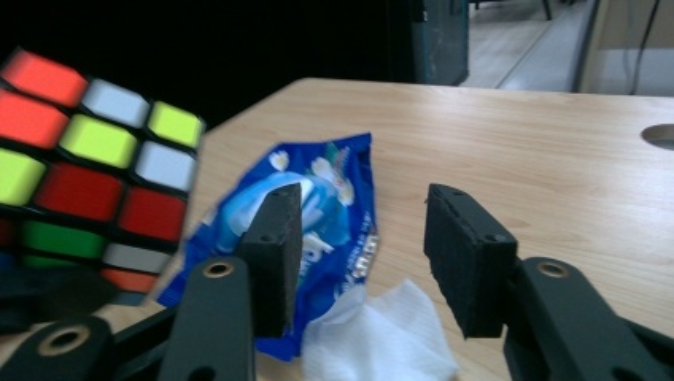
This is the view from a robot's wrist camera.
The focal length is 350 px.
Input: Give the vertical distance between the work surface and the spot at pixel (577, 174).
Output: About 0cm
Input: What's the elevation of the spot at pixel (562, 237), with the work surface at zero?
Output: About 0cm
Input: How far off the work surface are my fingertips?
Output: About 14cm
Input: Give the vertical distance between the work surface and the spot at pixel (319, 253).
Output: About 3cm
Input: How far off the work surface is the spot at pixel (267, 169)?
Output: About 4cm
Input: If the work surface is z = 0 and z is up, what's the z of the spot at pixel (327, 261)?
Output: About 3cm
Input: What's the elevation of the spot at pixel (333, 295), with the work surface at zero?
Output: About 2cm
